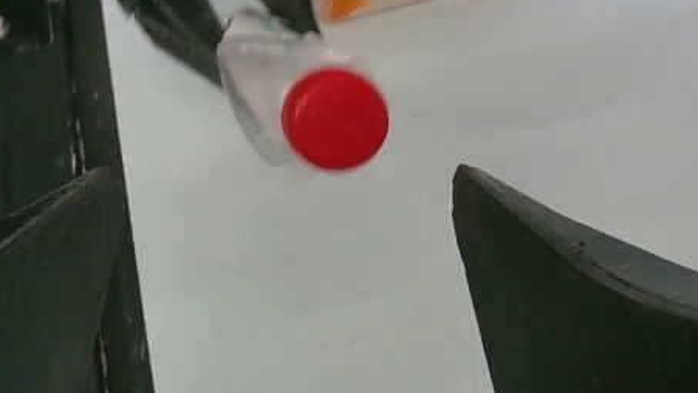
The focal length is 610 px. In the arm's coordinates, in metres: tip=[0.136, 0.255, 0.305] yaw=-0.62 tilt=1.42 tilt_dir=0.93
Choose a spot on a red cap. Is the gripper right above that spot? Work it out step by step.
Red cap: at (336, 116)
Where the gripper would land: (236, 356)
Offset right in the image ≈ 0.018 m
Offset up in the image ≈ 0.029 m
Image right, in the arm's axes = (cos(yaw), sin(yaw)) = (cos(-0.62), sin(-0.62)) = (0.814, -0.581)
Image up, in the arm's axes = (-sin(yaw), cos(yaw)) = (0.581, 0.814)
Move = offset right × image right + offset up × image up = 0.018 × (0.814, -0.581) + 0.029 × (0.581, 0.814) = (0.032, 0.013) m
Goal = tip + move = (0.136, 0.255) + (0.032, 0.013) = (0.168, 0.268) m
Distance to move = √(0.032² + 0.013²) = 0.035 m
Lined up (within 0.02 m)? 0.035 ≥ 0.02, so no
